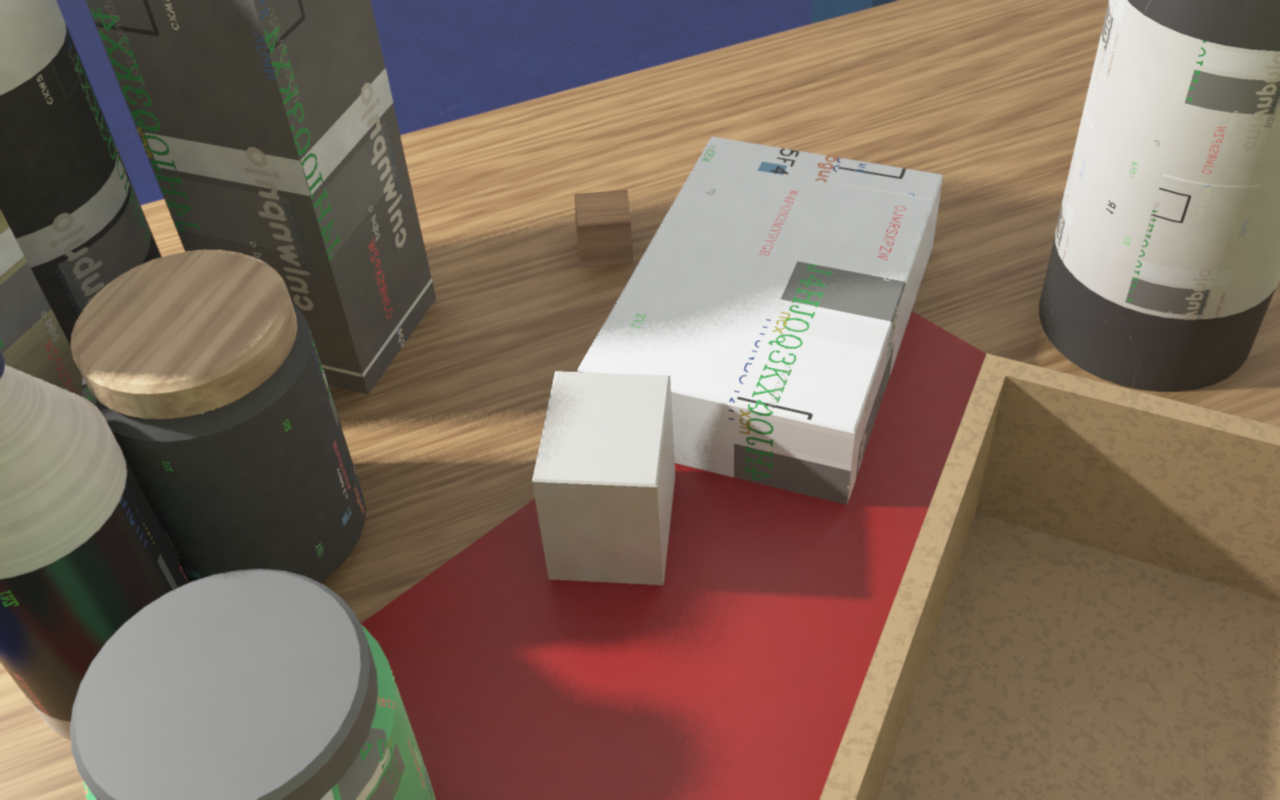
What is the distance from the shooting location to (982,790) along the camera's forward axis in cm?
39.2

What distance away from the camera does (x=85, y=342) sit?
39.4cm

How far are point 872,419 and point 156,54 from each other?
29.6 centimetres

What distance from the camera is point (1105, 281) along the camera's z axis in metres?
0.490

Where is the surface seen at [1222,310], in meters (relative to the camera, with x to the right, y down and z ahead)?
(0.223, -0.034, 0.481)

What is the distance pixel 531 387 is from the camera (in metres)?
0.533

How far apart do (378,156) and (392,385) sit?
99 mm

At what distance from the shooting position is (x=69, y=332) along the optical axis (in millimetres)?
488

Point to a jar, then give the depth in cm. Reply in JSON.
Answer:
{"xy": [223, 414], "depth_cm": 39.2}

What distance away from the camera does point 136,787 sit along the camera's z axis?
0.305m

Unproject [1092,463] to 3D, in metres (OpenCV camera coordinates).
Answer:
(0.154, 0.022, 0.428)

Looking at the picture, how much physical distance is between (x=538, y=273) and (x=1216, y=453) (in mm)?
306

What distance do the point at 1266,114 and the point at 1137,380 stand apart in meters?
0.127

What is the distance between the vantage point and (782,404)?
460mm

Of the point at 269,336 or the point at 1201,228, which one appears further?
the point at 1201,228

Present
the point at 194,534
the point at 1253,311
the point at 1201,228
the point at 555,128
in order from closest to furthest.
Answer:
the point at 194,534 < the point at 1201,228 < the point at 1253,311 < the point at 555,128

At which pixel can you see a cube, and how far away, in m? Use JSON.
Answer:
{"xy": [603, 228], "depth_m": 0.571}

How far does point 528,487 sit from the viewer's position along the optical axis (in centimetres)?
49.4
